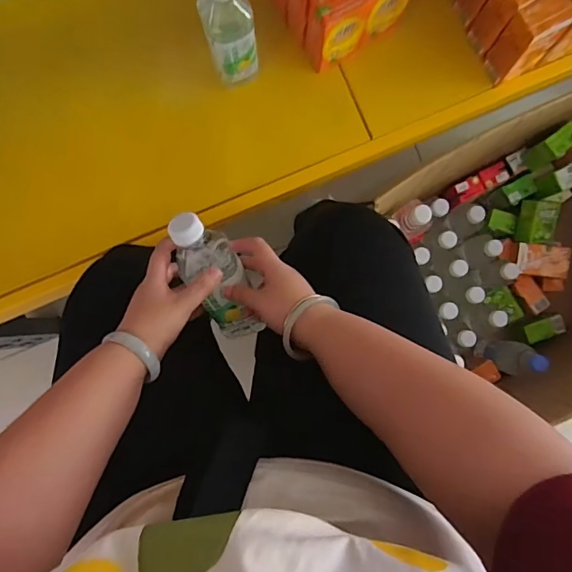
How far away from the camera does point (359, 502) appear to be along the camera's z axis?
1.071 ft

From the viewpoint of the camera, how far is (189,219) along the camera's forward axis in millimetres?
431

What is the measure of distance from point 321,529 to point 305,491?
0.335 ft

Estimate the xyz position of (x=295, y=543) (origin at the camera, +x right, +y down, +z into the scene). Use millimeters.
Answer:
(4, 119, 202)

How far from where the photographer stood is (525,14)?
568 mm

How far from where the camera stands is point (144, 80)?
0.641 meters

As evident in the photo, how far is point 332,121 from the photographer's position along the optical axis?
72.2 centimetres

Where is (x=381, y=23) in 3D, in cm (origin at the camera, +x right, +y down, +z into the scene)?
(13.0, -35.6, 63.1)

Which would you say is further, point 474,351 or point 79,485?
point 474,351

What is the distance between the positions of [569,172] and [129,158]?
819 mm

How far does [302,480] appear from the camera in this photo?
0.329 m

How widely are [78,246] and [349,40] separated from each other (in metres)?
0.471

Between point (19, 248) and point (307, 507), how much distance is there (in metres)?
0.545

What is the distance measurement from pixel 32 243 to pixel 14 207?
2.02 inches

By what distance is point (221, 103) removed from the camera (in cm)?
67.9

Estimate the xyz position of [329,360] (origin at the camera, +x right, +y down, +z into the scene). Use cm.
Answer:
(3.8, 6.4, 38.8)

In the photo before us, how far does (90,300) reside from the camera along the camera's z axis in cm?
51.5

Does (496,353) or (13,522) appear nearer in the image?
(13,522)

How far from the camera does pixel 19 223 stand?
0.634 metres

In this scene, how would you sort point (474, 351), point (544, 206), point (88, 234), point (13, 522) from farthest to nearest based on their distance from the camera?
point (474, 351)
point (544, 206)
point (88, 234)
point (13, 522)

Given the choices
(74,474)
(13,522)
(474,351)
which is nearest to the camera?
(13,522)

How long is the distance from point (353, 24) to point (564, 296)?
2.959 feet

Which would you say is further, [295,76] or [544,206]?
[544,206]
